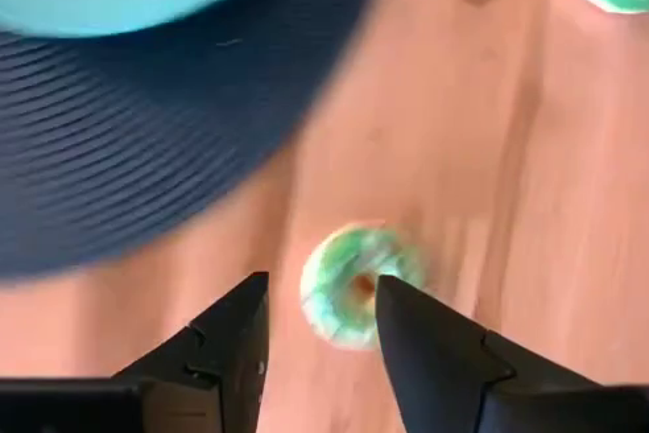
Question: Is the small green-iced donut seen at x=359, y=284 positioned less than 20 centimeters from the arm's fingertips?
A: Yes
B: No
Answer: A: Yes

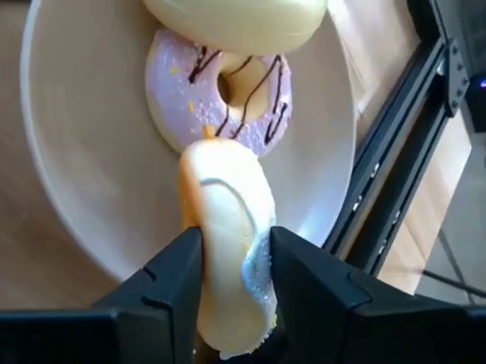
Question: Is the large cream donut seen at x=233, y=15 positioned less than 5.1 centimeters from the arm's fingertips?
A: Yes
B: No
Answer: B: No

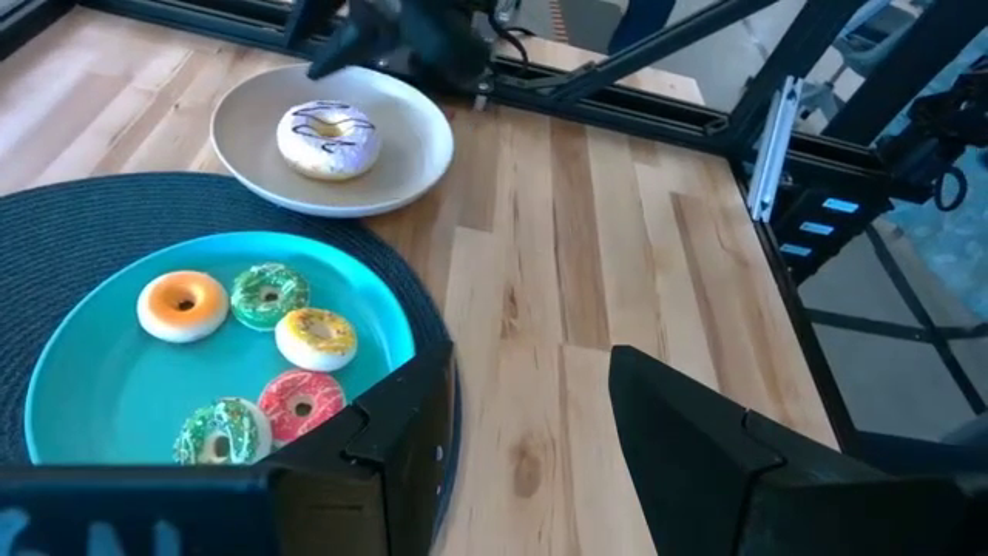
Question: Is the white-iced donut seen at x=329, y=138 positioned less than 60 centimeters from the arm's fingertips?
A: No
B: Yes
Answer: B: Yes

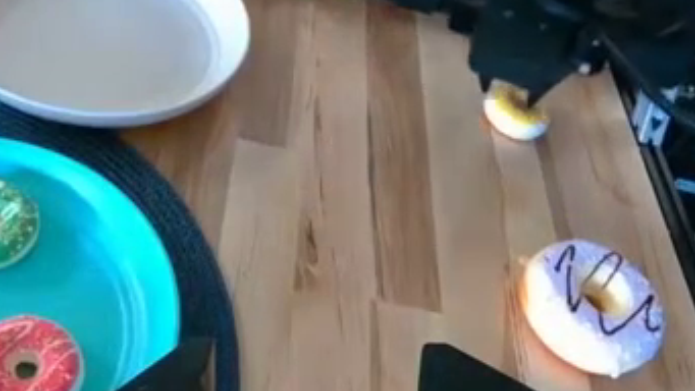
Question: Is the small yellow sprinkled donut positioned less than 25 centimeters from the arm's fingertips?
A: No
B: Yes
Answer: A: No

